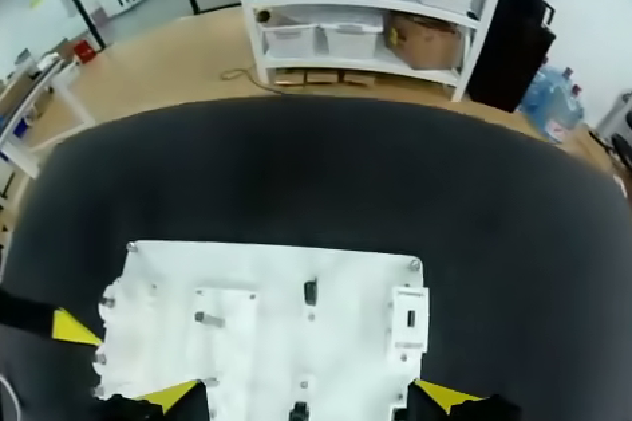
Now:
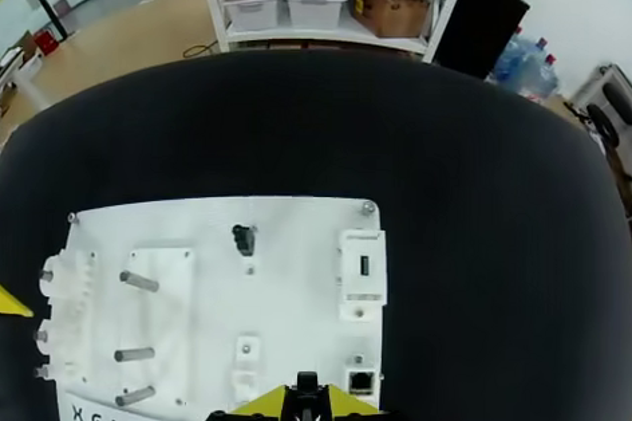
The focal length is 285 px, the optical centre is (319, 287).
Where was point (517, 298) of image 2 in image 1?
[537, 343]
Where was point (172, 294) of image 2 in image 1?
[236, 332]
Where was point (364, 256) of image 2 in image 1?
[411, 311]
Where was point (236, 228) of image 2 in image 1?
[307, 284]
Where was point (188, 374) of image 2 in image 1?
[248, 404]
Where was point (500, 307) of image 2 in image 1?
[521, 352]
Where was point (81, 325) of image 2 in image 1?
[139, 350]
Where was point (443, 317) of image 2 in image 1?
[473, 361]
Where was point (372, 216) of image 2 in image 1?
[418, 272]
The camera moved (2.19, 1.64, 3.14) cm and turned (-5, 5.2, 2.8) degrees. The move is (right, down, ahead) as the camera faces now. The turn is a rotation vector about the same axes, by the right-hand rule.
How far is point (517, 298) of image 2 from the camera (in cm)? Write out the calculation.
Match in image 1: (537, 343)
Lens distortion: too large to triangulate
Depth ~ 20.7 cm
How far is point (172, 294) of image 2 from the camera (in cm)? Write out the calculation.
Match in image 1: (236, 332)
Lens distortion: too large to triangulate
Depth ~ 18.9 cm
